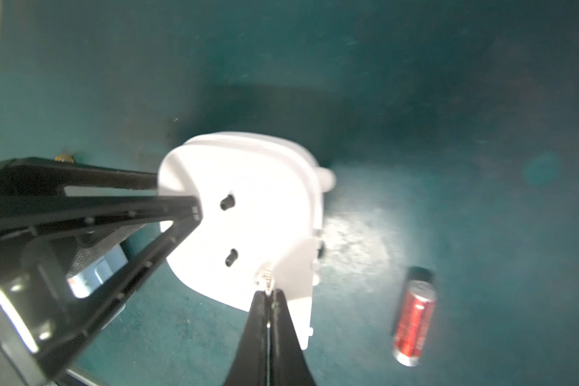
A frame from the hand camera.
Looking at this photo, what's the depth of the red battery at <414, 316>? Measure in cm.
roughly 13.5 centimetres
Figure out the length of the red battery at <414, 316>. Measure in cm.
roughly 5.1 centimetres
